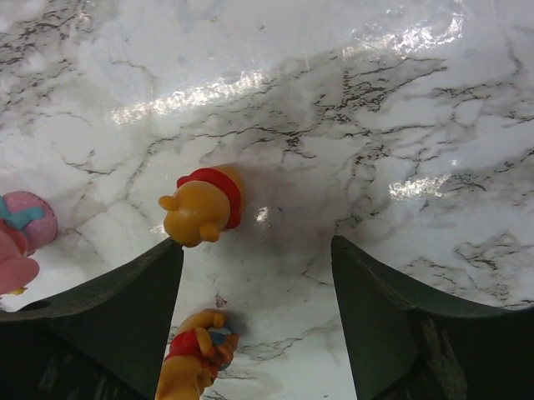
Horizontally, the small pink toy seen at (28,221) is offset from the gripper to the left.
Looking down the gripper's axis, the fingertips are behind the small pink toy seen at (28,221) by 2.2 cm.
